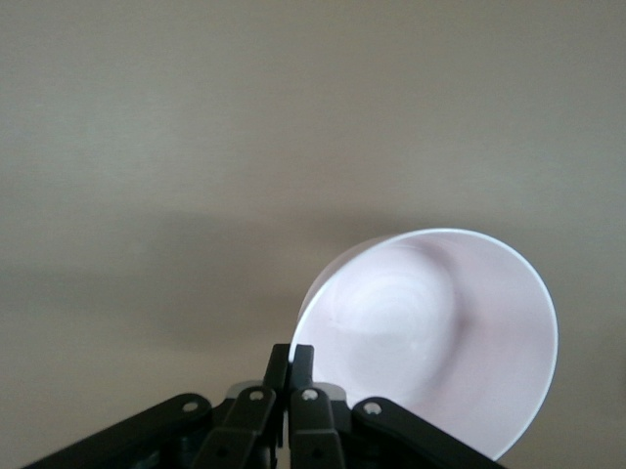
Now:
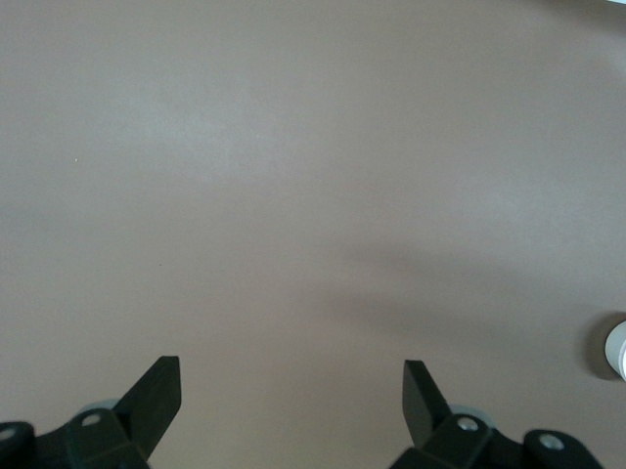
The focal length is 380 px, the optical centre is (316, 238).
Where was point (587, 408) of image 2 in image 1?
out of view
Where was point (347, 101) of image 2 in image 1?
[204, 21]
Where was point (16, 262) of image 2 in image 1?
out of view
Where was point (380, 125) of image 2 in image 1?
[274, 63]
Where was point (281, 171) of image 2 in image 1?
[97, 167]
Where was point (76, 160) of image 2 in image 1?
out of view
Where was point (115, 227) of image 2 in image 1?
out of view
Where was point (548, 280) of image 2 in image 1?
[574, 293]
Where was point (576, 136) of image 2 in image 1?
[598, 55]
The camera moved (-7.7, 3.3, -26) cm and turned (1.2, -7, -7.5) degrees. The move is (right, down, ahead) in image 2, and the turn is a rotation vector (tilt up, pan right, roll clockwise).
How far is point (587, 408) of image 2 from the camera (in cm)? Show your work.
Same point in image 1: out of view, so can't triangulate
Estimated depth ~ 63.1 cm
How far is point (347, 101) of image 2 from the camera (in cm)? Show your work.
Same point in image 1: (204, 21)
Lens distortion: small
Corrected for the turn = (204, 21) rotated by (-1.2, 7, 7.5) degrees = (281, 27)
Disparity in y = 27 - 101 = -74 px
Pixels from centre = 27 - 238 = -211 px
Depth = (focal length * move down - pixels from centre * move ahead) / disparity = (380 * 3.3 - (-211) * (-26)) / (-74) = (1254 - 5486) / (-74) = -4232 / (-74) = 57.2 cm
